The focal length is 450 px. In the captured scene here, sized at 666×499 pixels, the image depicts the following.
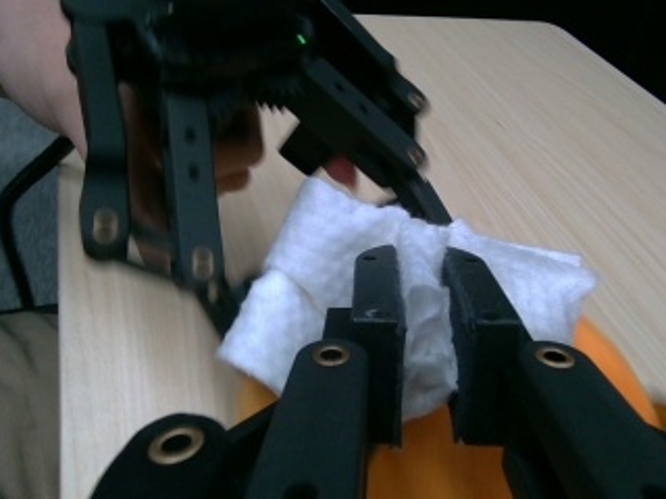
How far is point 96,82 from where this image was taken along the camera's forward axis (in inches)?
4.35

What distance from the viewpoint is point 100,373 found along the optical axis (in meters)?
0.205

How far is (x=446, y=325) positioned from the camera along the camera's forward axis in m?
0.084

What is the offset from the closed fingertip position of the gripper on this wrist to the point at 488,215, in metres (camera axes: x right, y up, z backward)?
(0.092, 0.031, -0.201)

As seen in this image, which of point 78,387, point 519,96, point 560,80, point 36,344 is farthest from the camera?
point 560,80

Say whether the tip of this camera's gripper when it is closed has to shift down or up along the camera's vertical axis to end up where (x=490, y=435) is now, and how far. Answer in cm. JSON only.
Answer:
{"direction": "down", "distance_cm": 2.4}

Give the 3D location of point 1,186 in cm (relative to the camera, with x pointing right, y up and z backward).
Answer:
(-81.1, 15.6, -117.4)

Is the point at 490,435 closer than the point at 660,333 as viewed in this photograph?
Yes

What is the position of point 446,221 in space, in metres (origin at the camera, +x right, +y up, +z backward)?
(0.037, 0.009, -0.145)

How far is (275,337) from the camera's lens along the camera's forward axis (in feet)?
0.271

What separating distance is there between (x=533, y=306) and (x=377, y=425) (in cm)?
4.3

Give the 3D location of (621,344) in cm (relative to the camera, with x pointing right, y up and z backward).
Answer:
(16.9, -5.6, -25.1)

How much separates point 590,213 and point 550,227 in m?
0.047

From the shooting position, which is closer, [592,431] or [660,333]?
[592,431]

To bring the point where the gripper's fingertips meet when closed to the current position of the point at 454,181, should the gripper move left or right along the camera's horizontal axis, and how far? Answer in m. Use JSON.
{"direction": "right", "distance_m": 0.074}

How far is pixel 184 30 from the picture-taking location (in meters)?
0.123

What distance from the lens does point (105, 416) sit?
0.193 m

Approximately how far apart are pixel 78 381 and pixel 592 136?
445 mm

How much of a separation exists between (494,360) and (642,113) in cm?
53.1

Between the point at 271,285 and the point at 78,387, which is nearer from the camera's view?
the point at 271,285

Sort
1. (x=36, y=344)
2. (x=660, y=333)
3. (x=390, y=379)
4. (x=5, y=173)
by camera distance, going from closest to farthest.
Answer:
(x=390, y=379) → (x=660, y=333) → (x=36, y=344) → (x=5, y=173)

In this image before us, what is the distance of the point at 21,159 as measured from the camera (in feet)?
4.081

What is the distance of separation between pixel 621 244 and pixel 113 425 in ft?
1.090

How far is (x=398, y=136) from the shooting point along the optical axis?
0.494ft

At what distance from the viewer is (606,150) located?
0.399 metres

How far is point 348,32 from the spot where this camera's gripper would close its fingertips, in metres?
0.090

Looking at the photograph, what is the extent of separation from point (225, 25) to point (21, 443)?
0.898 ft
